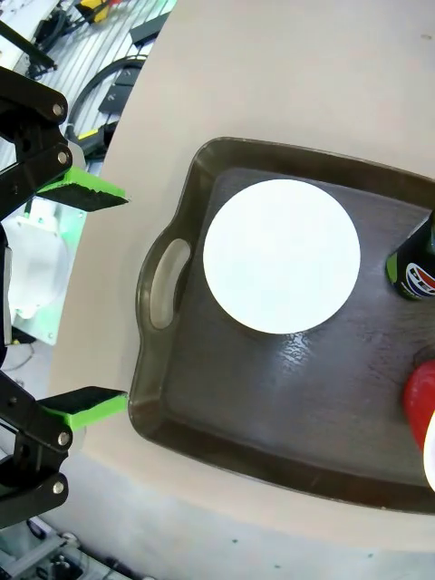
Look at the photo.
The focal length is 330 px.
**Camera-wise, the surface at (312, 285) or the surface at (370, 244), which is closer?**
the surface at (312, 285)

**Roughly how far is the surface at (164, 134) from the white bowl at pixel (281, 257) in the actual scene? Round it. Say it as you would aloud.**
twenty-one centimetres

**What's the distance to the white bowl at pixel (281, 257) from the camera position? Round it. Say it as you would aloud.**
twenty-three centimetres

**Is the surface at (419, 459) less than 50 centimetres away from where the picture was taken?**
yes

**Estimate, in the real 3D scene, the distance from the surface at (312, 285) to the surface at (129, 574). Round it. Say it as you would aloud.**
one hundred ninety-four centimetres

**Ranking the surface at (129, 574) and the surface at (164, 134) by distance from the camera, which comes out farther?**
the surface at (129, 574)

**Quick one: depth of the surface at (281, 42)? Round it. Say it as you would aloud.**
thirty centimetres

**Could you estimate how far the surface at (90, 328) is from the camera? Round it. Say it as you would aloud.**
thirty-four centimetres

